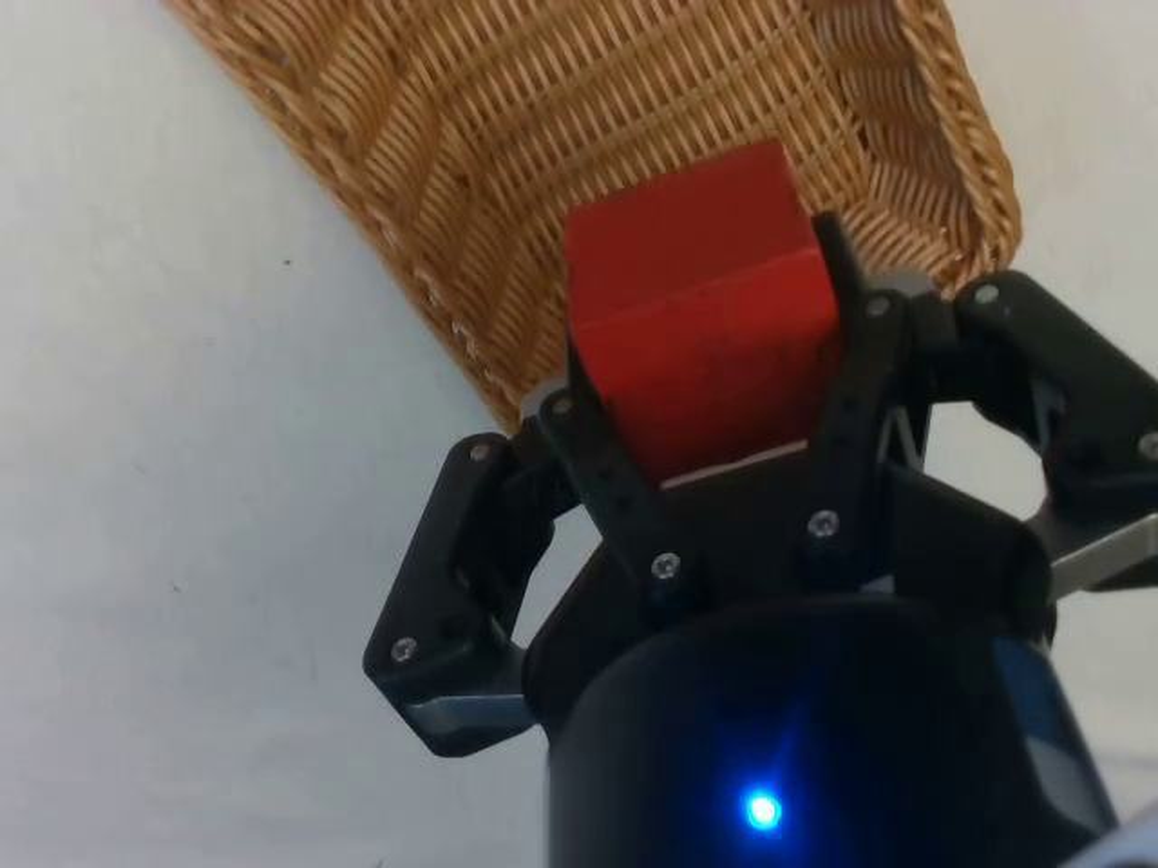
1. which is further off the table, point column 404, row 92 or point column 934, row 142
point column 934, row 142
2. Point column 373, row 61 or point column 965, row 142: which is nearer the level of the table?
point column 373, row 61
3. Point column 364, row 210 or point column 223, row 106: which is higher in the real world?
point column 364, row 210
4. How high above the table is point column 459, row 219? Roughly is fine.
approx. 3 cm
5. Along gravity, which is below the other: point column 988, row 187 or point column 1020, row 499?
point column 1020, row 499
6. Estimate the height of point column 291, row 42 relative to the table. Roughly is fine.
approx. 5 cm
